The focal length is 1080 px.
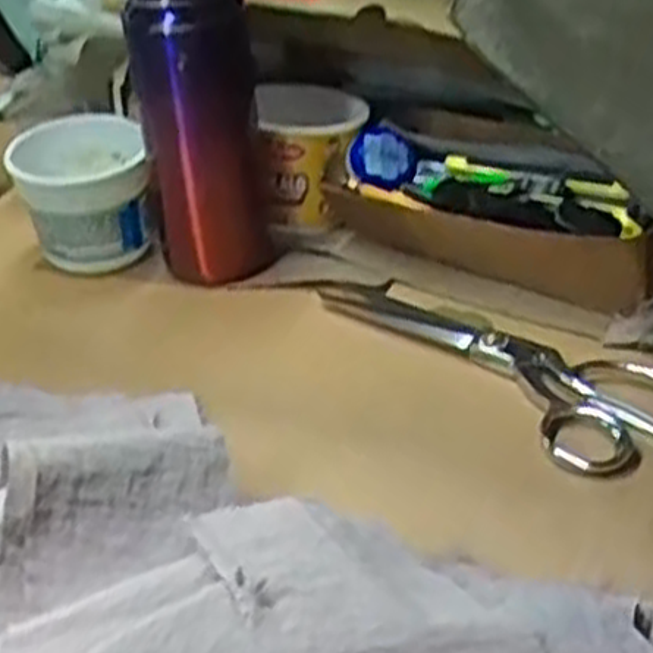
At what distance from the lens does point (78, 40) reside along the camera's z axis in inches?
32.20

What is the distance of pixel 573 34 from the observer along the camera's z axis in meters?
0.540

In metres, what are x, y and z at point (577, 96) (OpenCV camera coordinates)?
(0.116, -0.107, 0.505)

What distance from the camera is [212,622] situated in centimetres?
34.4

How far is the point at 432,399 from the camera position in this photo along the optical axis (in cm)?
59.5

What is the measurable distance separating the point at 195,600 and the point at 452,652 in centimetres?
8.6

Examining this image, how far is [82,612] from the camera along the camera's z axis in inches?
14.49

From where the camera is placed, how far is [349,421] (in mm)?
603

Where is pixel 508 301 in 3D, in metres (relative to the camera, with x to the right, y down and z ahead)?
(0.110, -0.015, 0.652)

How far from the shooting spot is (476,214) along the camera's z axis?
0.637 metres

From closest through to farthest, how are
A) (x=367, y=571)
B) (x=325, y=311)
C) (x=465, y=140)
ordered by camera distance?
(x=367, y=571)
(x=325, y=311)
(x=465, y=140)

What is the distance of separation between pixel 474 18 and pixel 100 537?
0.275 metres

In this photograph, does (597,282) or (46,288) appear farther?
(46,288)

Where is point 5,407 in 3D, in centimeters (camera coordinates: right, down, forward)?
(-16.1, 4.1, 54.5)

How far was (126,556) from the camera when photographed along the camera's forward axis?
1.406 ft

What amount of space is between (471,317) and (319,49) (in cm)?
22.3

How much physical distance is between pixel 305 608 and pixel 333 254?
38.8 centimetres

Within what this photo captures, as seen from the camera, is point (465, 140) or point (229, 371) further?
point (465, 140)

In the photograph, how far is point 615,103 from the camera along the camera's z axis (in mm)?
526

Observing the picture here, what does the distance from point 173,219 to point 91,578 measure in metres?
0.326

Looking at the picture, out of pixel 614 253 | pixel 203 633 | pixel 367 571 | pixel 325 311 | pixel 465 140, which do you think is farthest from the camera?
pixel 465 140

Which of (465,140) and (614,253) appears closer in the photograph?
(614,253)

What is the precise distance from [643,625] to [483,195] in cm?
29.0
